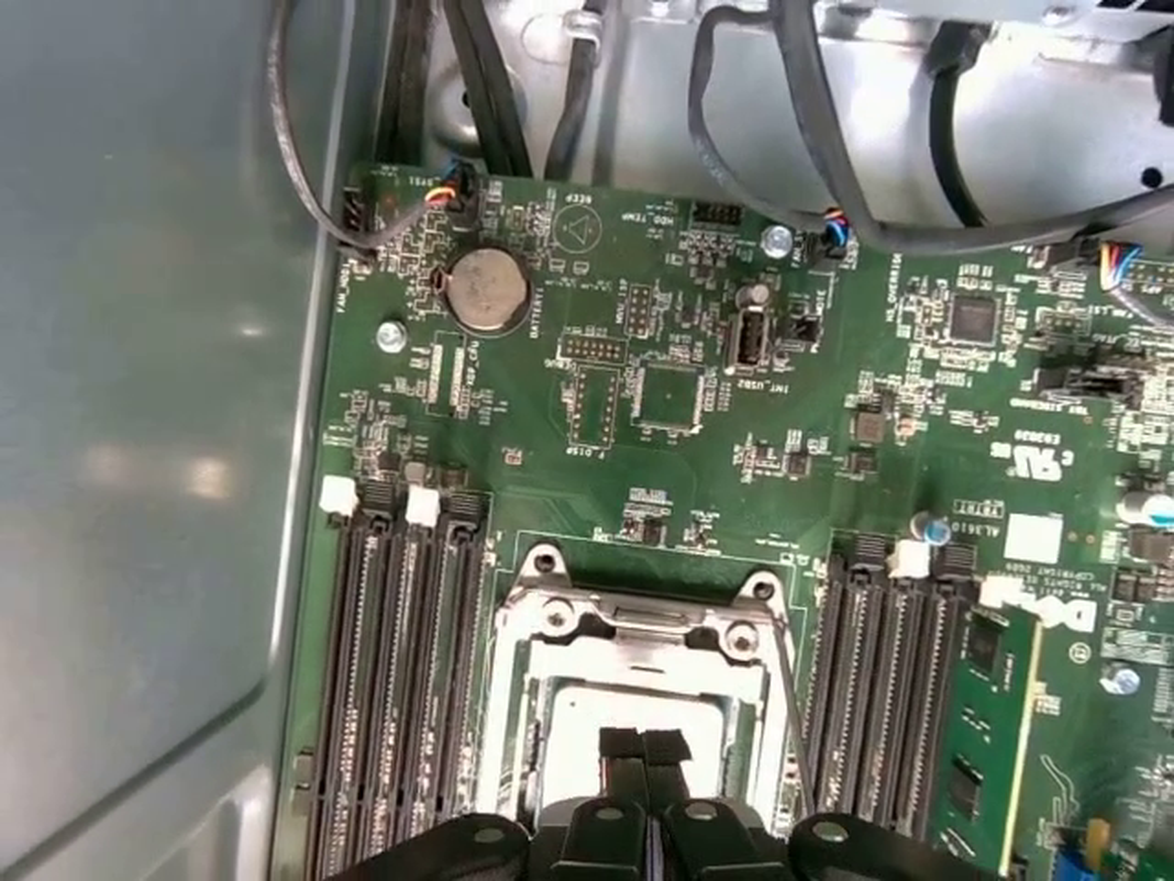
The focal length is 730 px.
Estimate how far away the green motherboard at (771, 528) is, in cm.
18.5
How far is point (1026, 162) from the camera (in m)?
0.193
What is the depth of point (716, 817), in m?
0.106
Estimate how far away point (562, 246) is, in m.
0.184
